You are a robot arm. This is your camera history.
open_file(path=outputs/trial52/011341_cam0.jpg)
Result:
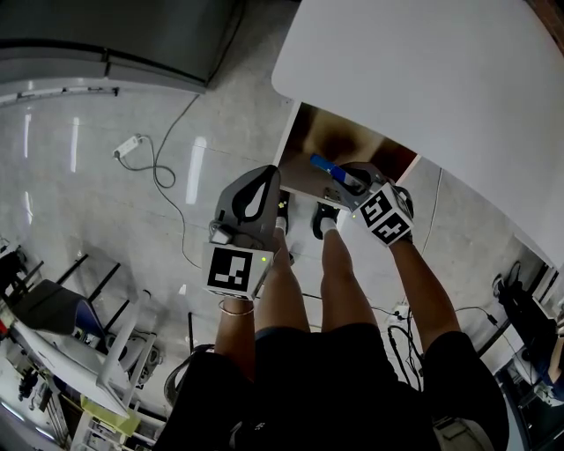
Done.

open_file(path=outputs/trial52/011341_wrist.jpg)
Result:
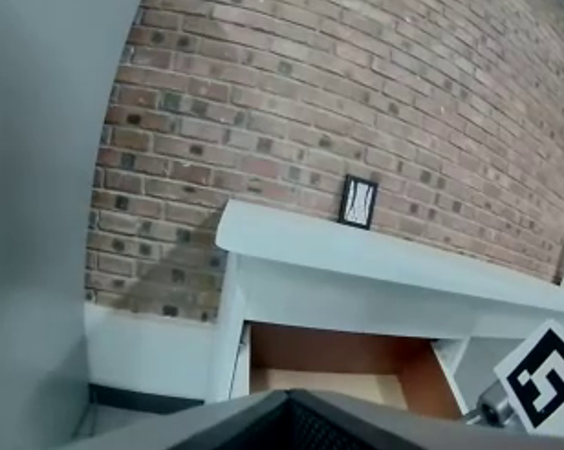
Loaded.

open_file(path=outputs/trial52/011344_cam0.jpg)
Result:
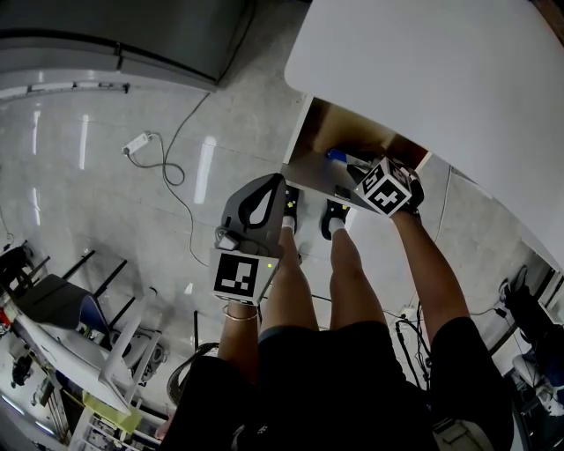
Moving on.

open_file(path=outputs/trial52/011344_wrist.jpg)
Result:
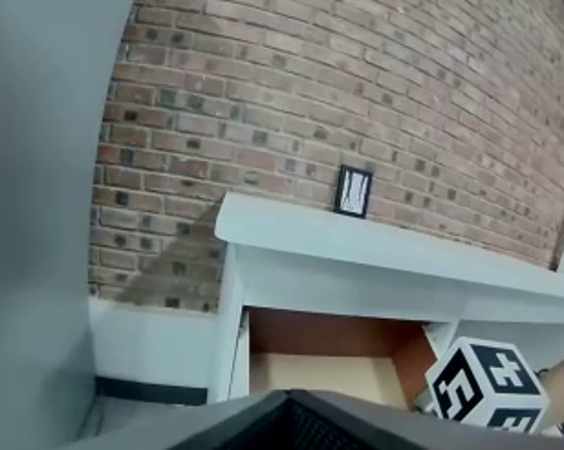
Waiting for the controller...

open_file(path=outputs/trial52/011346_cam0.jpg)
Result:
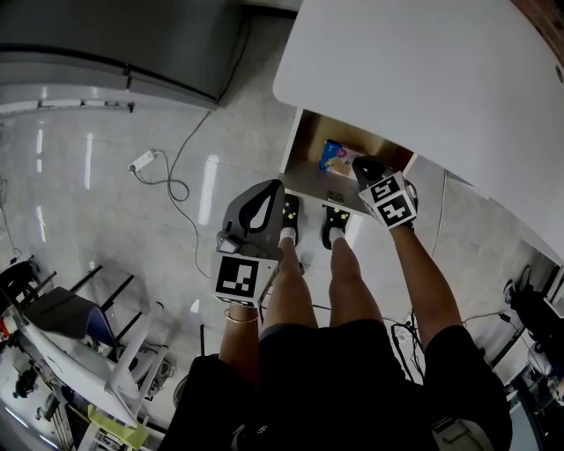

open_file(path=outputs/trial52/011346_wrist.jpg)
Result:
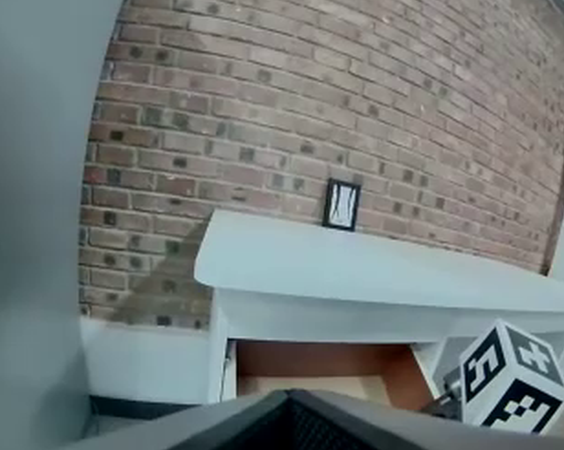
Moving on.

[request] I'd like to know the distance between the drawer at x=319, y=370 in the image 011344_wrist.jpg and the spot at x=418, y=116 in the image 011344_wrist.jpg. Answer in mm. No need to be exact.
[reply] 870
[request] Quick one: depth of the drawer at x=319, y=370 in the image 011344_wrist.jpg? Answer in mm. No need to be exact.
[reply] 385
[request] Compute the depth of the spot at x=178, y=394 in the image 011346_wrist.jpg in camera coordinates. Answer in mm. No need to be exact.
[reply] 812
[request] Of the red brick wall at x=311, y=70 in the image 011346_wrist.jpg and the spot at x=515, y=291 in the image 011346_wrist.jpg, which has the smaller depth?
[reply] spot at x=515, y=291 in the image 011346_wrist.jpg
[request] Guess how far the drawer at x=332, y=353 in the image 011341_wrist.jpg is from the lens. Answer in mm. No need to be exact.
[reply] 360
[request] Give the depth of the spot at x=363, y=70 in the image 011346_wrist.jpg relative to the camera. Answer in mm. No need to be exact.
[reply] 822
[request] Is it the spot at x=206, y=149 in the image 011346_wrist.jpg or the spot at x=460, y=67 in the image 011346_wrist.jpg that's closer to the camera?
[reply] spot at x=206, y=149 in the image 011346_wrist.jpg
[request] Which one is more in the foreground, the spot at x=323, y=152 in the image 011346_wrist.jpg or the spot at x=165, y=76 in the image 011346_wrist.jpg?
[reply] spot at x=165, y=76 in the image 011346_wrist.jpg
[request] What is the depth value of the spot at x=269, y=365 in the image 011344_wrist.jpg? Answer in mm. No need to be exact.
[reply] 374
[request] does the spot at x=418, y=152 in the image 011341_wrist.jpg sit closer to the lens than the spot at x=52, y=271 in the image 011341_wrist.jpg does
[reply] No
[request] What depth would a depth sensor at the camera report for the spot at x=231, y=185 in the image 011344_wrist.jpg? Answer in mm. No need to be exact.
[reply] 782
